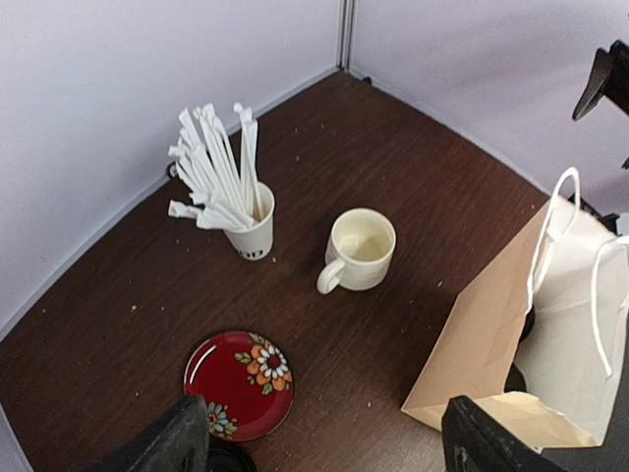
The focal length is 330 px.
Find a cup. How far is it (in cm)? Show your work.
Location: (361, 243)
Opposite edges: (349, 289), (370, 209)
Span in pixels = √((370 - 349)² + (289 - 209)²) = 83 px
Physical span ≈ 12.3 cm
Depth = focal length · physical span / span in pixels = 330 · 12.3 / 83 = 48.9 cm
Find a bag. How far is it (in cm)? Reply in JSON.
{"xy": [564, 265], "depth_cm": 32.0}
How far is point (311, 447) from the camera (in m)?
0.392
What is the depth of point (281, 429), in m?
0.404
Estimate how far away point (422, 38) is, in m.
0.647
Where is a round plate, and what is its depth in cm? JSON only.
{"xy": [239, 371], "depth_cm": 43.5}
